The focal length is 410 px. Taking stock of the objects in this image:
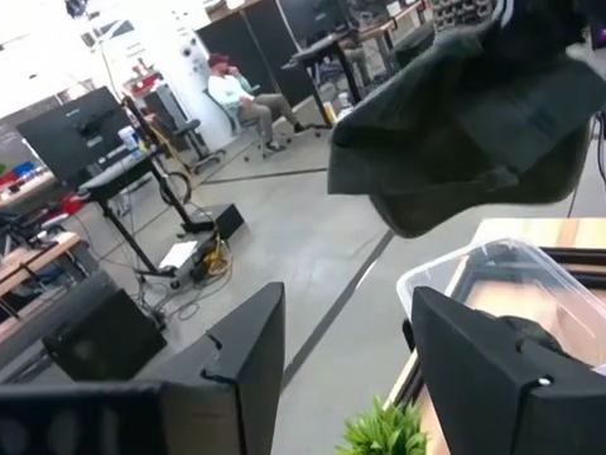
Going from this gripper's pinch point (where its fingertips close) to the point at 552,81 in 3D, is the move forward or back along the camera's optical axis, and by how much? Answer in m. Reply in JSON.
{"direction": "forward", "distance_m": 0.153}

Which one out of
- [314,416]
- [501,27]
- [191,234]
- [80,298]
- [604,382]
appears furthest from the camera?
[191,234]

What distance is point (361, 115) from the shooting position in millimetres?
285

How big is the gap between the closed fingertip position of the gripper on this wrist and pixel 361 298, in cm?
211.9

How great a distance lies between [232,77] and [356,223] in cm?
292.9

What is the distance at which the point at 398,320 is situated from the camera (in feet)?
6.300

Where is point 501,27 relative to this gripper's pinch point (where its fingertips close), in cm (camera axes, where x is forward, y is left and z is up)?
(14.8, -11.4, 14.9)

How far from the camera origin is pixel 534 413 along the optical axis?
0.056 m

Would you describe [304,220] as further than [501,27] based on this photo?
Yes

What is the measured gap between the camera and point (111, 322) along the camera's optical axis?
241.6 centimetres

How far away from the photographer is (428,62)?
268 mm

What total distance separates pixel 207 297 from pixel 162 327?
0.359 meters

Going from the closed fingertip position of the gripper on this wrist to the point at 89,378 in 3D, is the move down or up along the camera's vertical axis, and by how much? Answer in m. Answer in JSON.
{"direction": "down", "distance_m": 0.826}

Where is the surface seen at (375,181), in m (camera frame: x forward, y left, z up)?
(0.293, -0.052, 0.033)

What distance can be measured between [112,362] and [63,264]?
0.857 metres

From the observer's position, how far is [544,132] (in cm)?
26.9

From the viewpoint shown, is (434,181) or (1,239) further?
(1,239)

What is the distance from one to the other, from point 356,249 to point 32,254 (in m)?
1.956

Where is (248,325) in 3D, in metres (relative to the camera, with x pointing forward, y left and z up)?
(0.080, 0.011, -0.019)

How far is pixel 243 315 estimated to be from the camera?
0.084m

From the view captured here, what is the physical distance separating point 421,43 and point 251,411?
444.7 cm

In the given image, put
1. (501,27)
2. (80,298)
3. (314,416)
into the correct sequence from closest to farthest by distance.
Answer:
(501,27)
(314,416)
(80,298)

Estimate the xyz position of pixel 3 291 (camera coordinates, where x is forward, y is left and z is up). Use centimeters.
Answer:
(228.6, 165.2, -35.2)

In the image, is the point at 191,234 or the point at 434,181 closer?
the point at 434,181

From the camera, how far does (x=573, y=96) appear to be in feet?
0.852

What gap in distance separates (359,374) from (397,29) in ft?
13.151

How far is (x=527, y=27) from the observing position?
0.250 m
